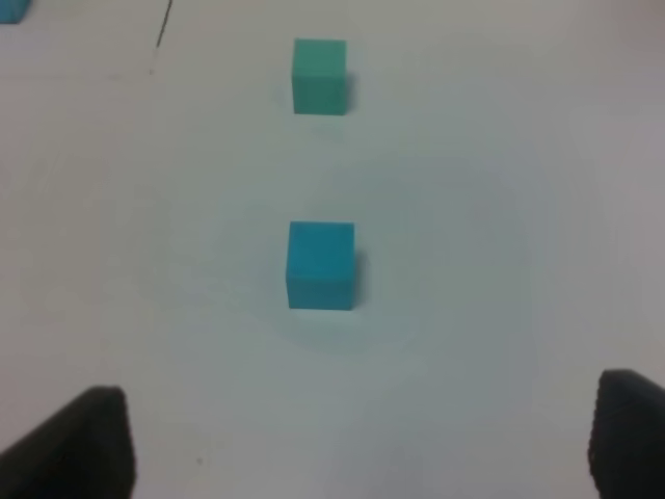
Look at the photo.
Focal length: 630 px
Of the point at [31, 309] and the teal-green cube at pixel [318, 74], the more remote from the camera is the teal-green cube at pixel [318, 74].
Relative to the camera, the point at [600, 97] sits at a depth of 526 millimeters.
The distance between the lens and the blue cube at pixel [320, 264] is 374 millimeters.
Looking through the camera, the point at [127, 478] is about 117 millimeters away.
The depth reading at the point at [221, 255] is 425 millimeters.
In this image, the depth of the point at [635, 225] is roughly 450 millimeters.
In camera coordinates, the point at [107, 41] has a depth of 551 millimeters.
